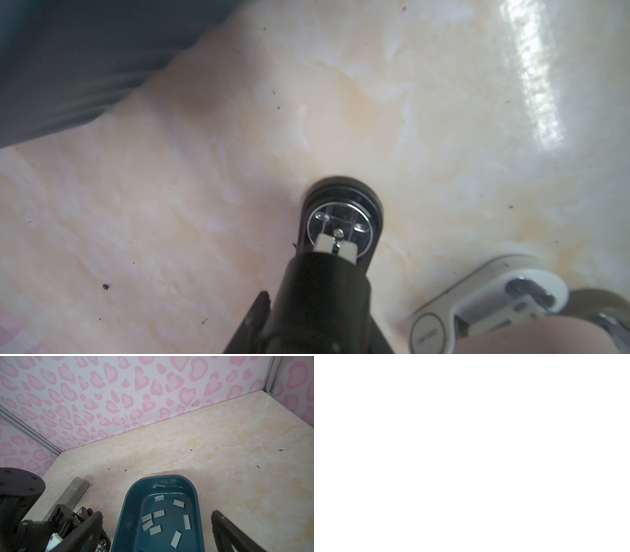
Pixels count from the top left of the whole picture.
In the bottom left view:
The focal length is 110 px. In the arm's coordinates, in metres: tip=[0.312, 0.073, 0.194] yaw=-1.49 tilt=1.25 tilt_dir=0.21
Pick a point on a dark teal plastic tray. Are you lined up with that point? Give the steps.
Dark teal plastic tray: pixel (161, 477)
Going straight down, the gripper lands at: (189, 542)
Offset right in the picture ≈ -0.030 m
Offset up in the picture ≈ 0.112 m
Picture right, in the arm's axes = (cos(yaw), sin(yaw)) = (cos(-1.49), sin(-1.49)) = (0.081, -0.997)
Picture up, in the arm's axes = (-sin(yaw), cos(yaw)) = (0.997, 0.081)
Move = offset right * picture right + offset up * picture up = -0.030 * (0.081, -0.997) + 0.112 * (0.997, 0.081) = (0.109, 0.039) m
Goal = tip + move = (0.312, 0.073) + (0.109, 0.039) = (0.421, 0.112) m
Distance to move = sqrt(0.109^2 + 0.039^2) = 0.116 m
Lined up (within 0.02 m)? 0.116 >= 0.02, so no
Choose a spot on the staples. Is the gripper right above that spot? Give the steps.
Staples: pixel (158, 513)
Going straight down, the gripper lands at: (189, 542)
Offset right in the picture ≈ -0.061 m
Offset up in the picture ≈ 0.056 m
Picture right, in the arm's axes = (cos(yaw), sin(yaw)) = (cos(-1.49), sin(-1.49)) = (0.081, -0.997)
Picture up, in the arm's axes = (-sin(yaw), cos(yaw)) = (0.997, 0.081)
Move = offset right * picture right + offset up * picture up = -0.061 * (0.081, -0.997) + 0.056 * (0.997, 0.081) = (0.051, 0.065) m
Goal = tip + move = (0.312, 0.073) + (0.051, 0.065) = (0.363, 0.138) m
Distance to move = sqrt(0.051^2 + 0.065^2) = 0.083 m
Lined up (within 0.02 m)? 0.083 >= 0.02, so no
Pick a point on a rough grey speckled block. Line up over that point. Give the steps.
Rough grey speckled block: pixel (74, 491)
Going straight down, the gripper lands at: (189, 542)
Offset right in the picture ≈ -0.363 m
Offset up in the picture ≈ 0.151 m
Picture right, in the arm's axes = (cos(yaw), sin(yaw)) = (cos(-1.49), sin(-1.49)) = (0.081, -0.997)
Picture up, in the arm's axes = (-sin(yaw), cos(yaw)) = (0.997, 0.081)
Move = offset right * picture right + offset up * picture up = -0.363 * (0.081, -0.997) + 0.151 * (0.997, 0.081) = (0.121, 0.374) m
Goal = tip + move = (0.312, 0.073) + (0.121, 0.374) = (0.433, 0.447) m
Distance to move = sqrt(0.121^2 + 0.374^2) = 0.393 m
Lined up before moving (within 0.02 m)? 0.393 >= 0.02, so no
